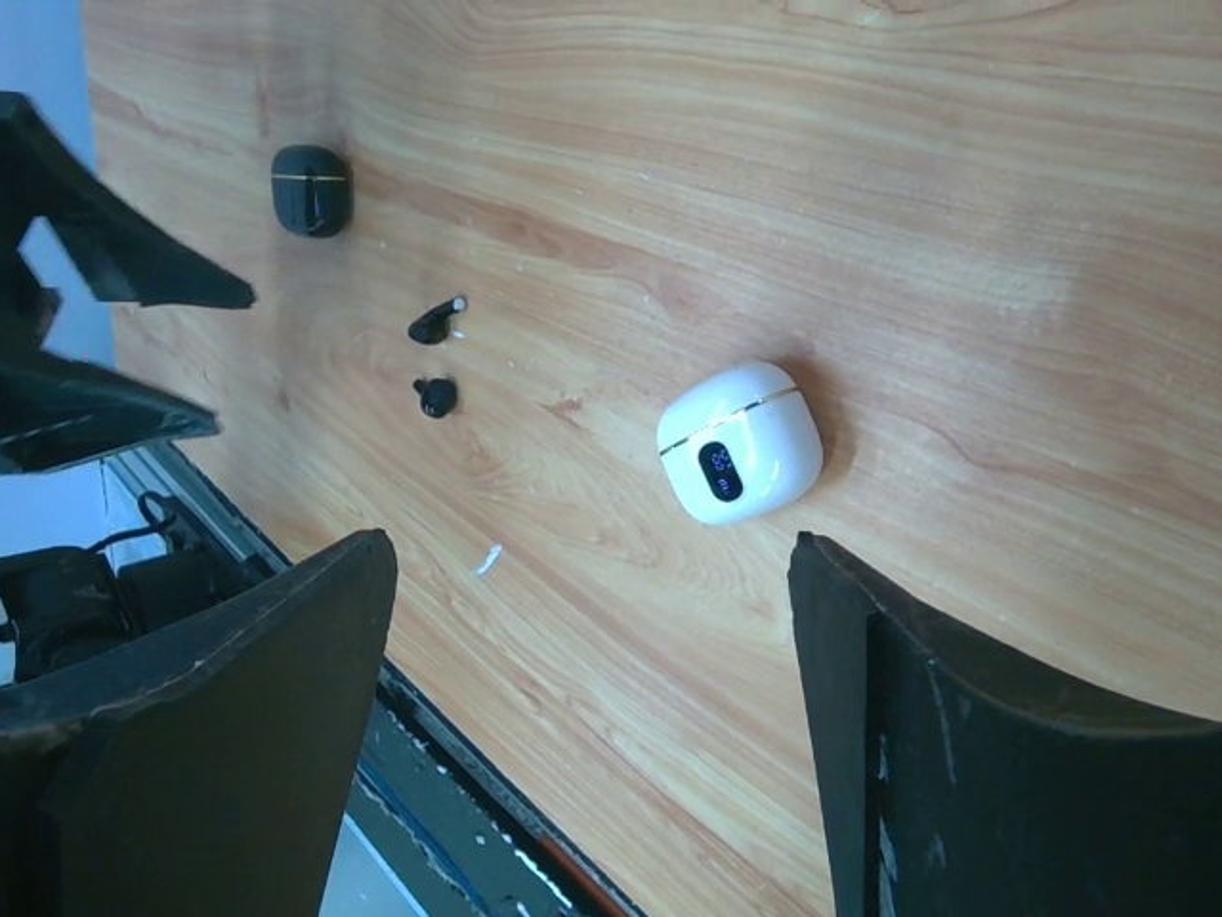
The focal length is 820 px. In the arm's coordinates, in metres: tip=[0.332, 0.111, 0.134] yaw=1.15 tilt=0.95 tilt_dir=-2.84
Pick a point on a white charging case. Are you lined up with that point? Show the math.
White charging case: pixel (737, 434)
Where the gripper would land if lowered straight down: (883, 446)
Gap right in the picture ≈ -0.034 m
Gap up in the picture ≈ 0.002 m
Picture right, in the arm's axes = (cos(yaw), sin(yaw)) = (cos(1.15), sin(1.15)) = (0.408, 0.913)
Picture up, in the arm's axes = (-sin(yaw), cos(yaw)) = (-0.913, 0.408)
Move = gap right × picture right + gap up × picture up = -0.034 × (0.408, 0.913) + 0.002 × (-0.913, 0.408) = (-0.016, -0.030) m
Target = tip + move = (0.332, 0.111) + (-0.016, -0.030) = (0.316, 0.081) m
Distance to move = √((-0.016)² + (-0.030)²) = 0.034 m
Lined up (within 0.02 m)? 0.034 ≥ 0.02, so no
